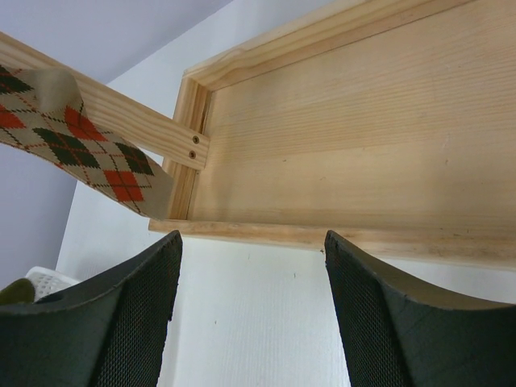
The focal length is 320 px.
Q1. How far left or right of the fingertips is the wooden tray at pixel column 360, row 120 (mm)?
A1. 104 to the right

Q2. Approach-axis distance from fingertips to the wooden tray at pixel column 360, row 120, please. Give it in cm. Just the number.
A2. 17

